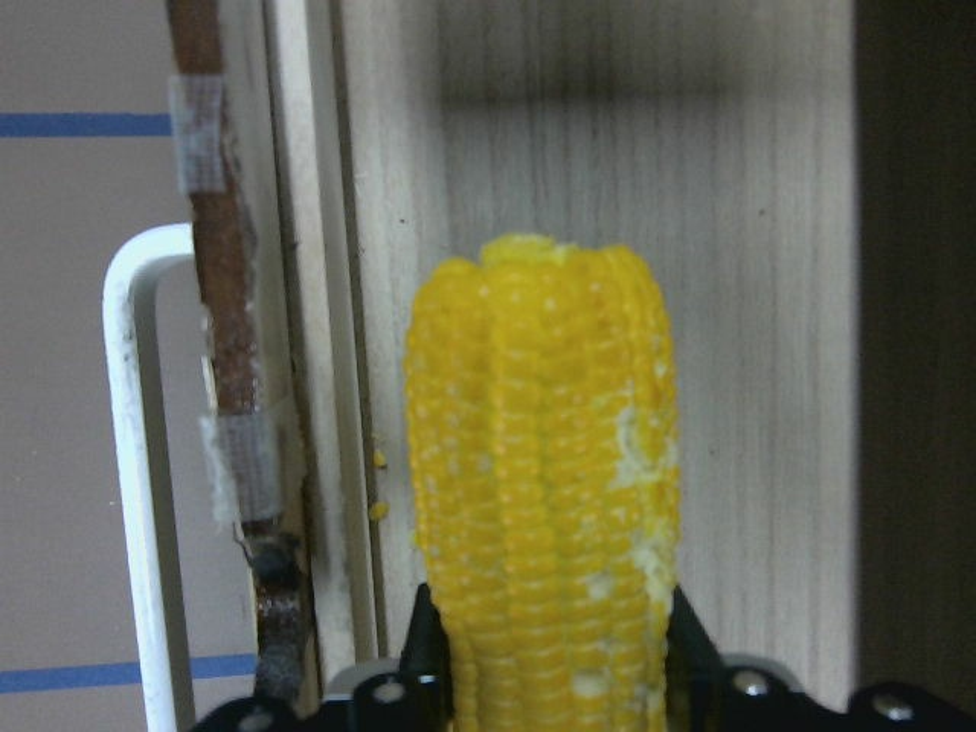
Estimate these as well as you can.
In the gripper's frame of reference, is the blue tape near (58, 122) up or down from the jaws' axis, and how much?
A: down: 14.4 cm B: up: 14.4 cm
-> B
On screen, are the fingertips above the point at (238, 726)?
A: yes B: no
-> A
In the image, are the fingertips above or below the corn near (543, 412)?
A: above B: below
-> B
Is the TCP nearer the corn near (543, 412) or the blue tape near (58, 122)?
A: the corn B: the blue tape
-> A
